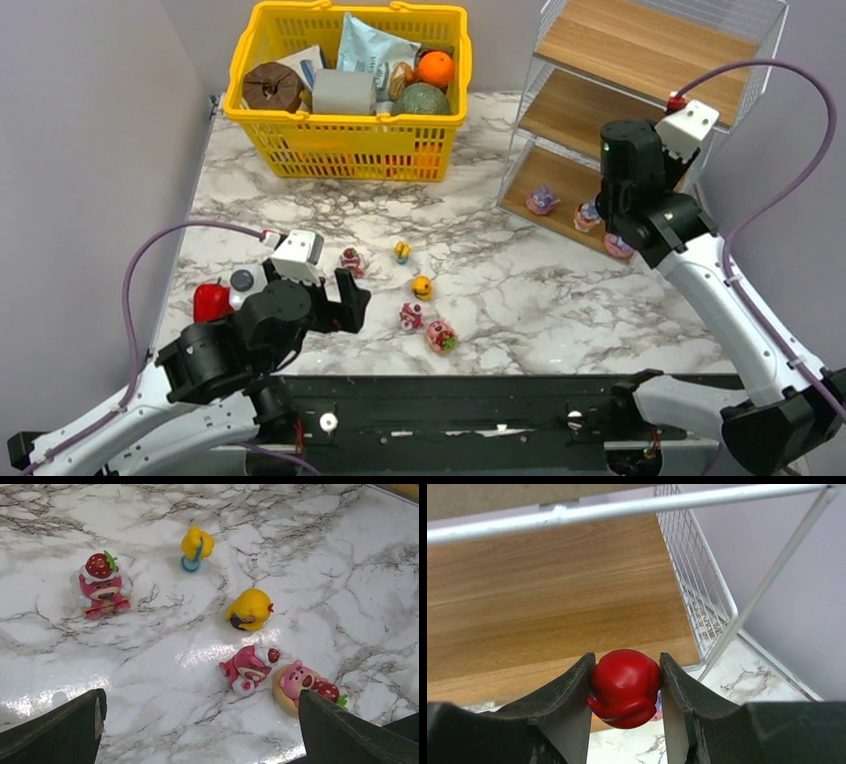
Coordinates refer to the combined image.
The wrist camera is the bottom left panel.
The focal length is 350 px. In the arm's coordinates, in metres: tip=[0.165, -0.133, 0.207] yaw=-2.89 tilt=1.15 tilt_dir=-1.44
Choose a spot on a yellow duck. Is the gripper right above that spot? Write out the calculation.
Yellow duck: at (250, 608)
Going straight down, the gripper lands at: (156, 724)
Offset right in the image ≈ 0.081 m
Offset up in the image ≈ 0.107 m
Image right, in the arm's axes = (cos(yaw), sin(yaw)) = (cos(-2.89), sin(-2.89)) = (-0.969, -0.249)
Image up, in the arm's axes = (-sin(yaw), cos(yaw)) = (0.249, -0.969)
Move = offset right × image right + offset up × image up = 0.081 × (-0.969, -0.249) + 0.107 × (0.249, -0.969) = (-0.052, -0.124) m
Goal = tip + move = (0.165, -0.133) + (-0.052, -0.124) = (0.113, -0.257) m
Distance to move = √((-0.052)² + (-0.124)²) = 0.134 m
Lined up (within 0.02 m)? 0.134 ≥ 0.02, so no
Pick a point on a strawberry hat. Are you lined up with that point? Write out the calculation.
Strawberry hat: at (98, 566)
Going straight down, the gripper lands at: (156, 724)
Offset right in the image ≈ -0.058 m
Offset up in the image ≈ 0.122 m
Image right, in the arm's axes = (cos(yaw), sin(yaw)) = (cos(-2.89), sin(-2.89)) = (-0.969, -0.249)
Image up, in the arm's axes = (-sin(yaw), cos(yaw)) = (0.249, -0.969)
Move = offset right × image right + offset up × image up = -0.058 × (-0.969, -0.249) + 0.122 × (0.249, -0.969) = (0.087, -0.104) m
Goal = tip + move = (0.165, -0.133) + (0.087, -0.104) = (0.252, -0.237) m
Distance to move = √(0.087² + (-0.104)²) = 0.136 m
Lined up (within 0.02 m)? 0.136 ≥ 0.02, so no
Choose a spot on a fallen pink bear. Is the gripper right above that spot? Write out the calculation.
Fallen pink bear: at (248, 667)
Going straight down, the gripper lands at: (156, 724)
Offset right in the image ≈ 0.080 m
Offset up in the image ≈ 0.051 m
Image right, in the arm's axes = (cos(yaw), sin(yaw)) = (cos(-2.89), sin(-2.89)) = (-0.969, -0.249)
Image up, in the arm's axes = (-sin(yaw), cos(yaw)) = (0.249, -0.969)
Move = offset right × image right + offset up × image up = 0.080 × (-0.969, -0.249) + 0.051 × (0.249, -0.969) = (-0.065, -0.069) m
Goal = tip + move = (0.165, -0.133) + (-0.065, -0.069) = (0.100, -0.202) m
Distance to move = √((-0.065)² + (-0.069)²) = 0.095 m
Lined up (within 0.02 m)? 0.095 ≥ 0.02, so no
